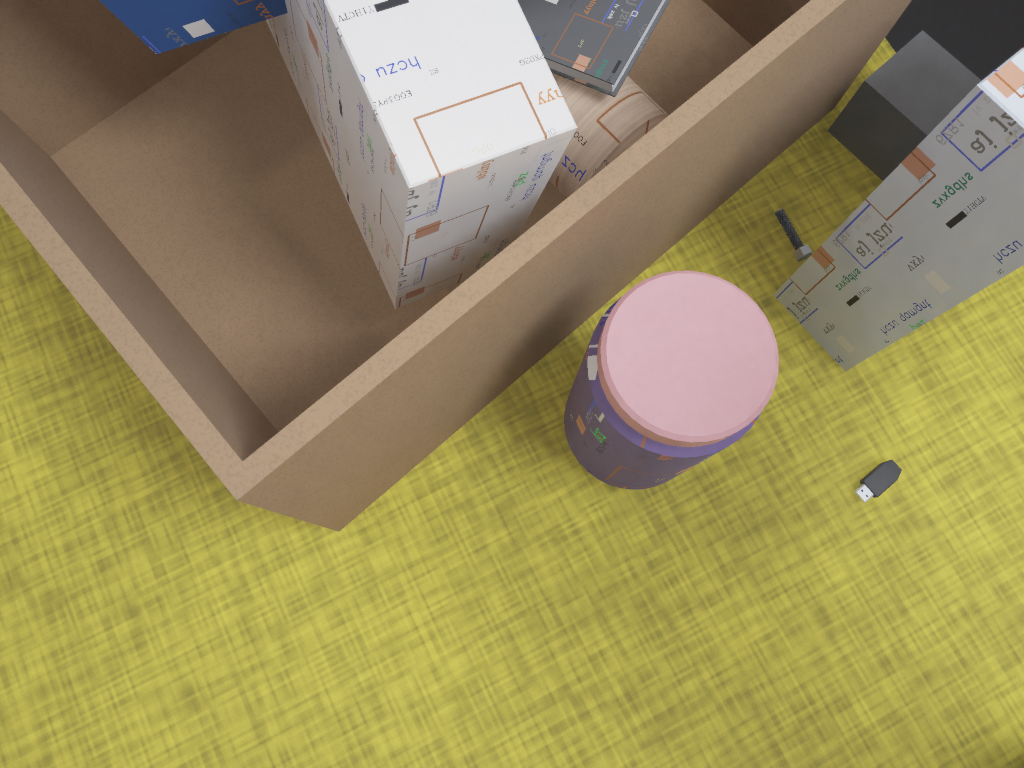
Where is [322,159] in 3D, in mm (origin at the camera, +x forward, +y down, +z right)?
(469, -137, -116)

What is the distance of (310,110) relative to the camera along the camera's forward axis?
1.294 ft

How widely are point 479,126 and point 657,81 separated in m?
0.276

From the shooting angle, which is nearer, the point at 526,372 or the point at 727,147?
the point at 727,147

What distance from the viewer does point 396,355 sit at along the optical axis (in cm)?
26.6

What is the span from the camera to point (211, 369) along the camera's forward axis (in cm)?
37.3

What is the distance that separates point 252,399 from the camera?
43.2 centimetres

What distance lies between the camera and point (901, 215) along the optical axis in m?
0.330

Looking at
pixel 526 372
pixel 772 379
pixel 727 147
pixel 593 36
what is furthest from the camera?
pixel 526 372

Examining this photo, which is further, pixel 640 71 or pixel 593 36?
pixel 640 71

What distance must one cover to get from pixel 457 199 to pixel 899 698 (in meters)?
0.344

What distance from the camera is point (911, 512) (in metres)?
0.426

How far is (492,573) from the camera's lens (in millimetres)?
414

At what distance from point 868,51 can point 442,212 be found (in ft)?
0.942

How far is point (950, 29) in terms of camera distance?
5.313ft

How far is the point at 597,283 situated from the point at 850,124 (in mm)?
207

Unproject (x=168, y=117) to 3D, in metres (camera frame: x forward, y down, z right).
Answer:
(0.474, -0.165, -0.212)
